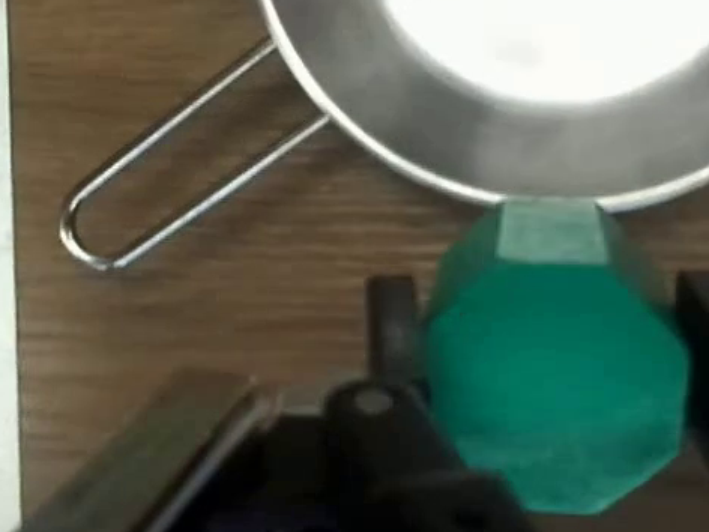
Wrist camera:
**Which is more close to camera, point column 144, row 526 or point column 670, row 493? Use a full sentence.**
For point column 144, row 526 versus point column 670, row 493, closer to the camera is point column 144, row 526.

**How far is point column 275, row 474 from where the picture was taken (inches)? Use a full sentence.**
Along the camera's viewing axis, point column 275, row 474 is 4.8 inches out.

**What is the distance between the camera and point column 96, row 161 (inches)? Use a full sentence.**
The picture puts point column 96, row 161 at a depth of 11.3 inches.

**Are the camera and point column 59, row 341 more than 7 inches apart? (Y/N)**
Y

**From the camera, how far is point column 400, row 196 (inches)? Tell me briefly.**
The depth of point column 400, row 196 is 10.6 inches.

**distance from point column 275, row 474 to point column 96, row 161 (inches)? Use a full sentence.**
Point column 96, row 161 lies at a distance from point column 275, row 474 of about 7.2 inches.

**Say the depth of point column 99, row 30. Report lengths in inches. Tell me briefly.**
The depth at point column 99, row 30 is 11.1 inches.

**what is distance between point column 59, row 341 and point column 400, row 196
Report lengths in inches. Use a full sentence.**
The real-world distance between point column 59, row 341 and point column 400, row 196 is approximately 4.0 inches.

